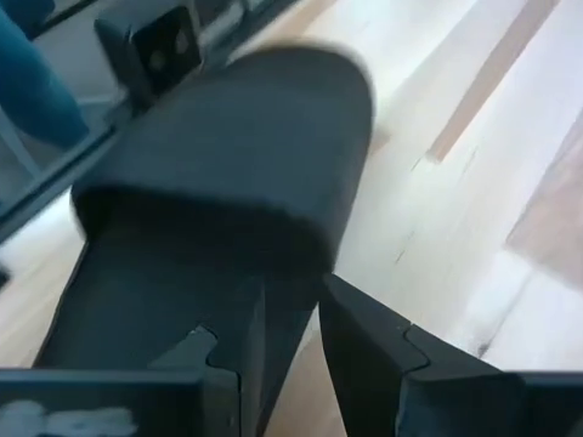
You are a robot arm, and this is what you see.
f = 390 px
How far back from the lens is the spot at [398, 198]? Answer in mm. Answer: 198 millimeters
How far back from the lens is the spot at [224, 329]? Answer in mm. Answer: 71 millimeters
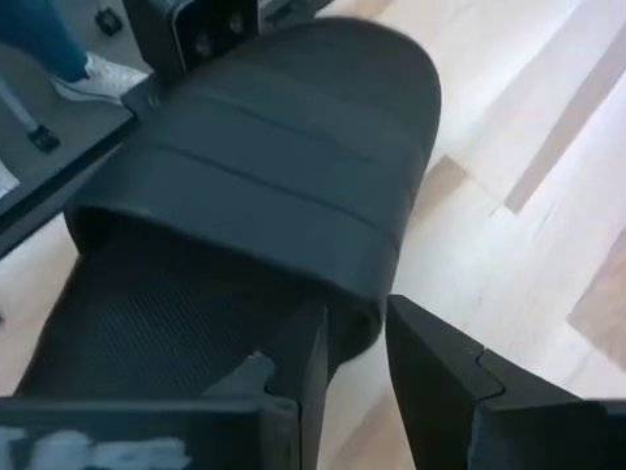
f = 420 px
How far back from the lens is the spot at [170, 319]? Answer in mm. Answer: 130 millimeters
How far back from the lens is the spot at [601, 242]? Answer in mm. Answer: 197 millimeters
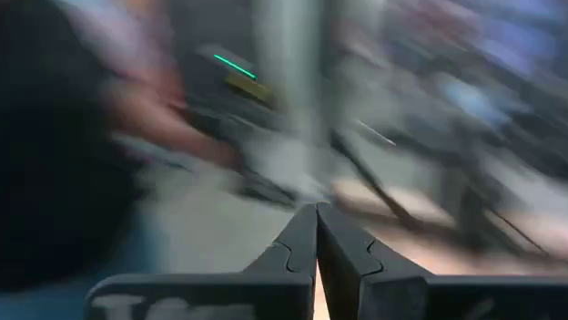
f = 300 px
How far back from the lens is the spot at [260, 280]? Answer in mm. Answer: 35 millimeters
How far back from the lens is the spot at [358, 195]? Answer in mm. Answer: 825 millimeters
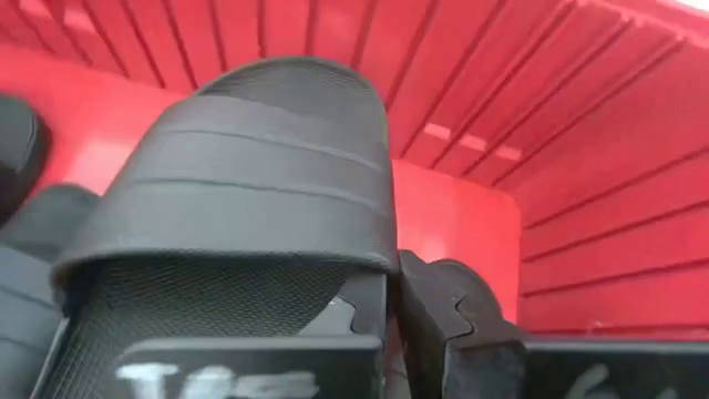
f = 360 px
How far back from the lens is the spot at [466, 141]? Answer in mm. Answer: 290 millimeters
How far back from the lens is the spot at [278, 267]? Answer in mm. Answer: 115 millimeters
